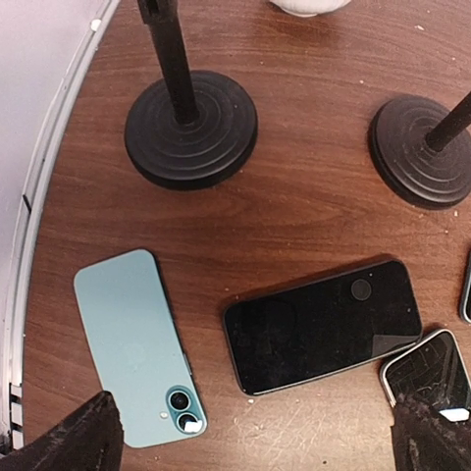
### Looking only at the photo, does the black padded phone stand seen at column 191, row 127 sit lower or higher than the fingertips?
In the photo, the black padded phone stand seen at column 191, row 127 appears higher than the fingertips.

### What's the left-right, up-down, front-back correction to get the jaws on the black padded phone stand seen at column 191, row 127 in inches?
I'd say 2 inches to the left, 3 inches up and 8 inches forward.

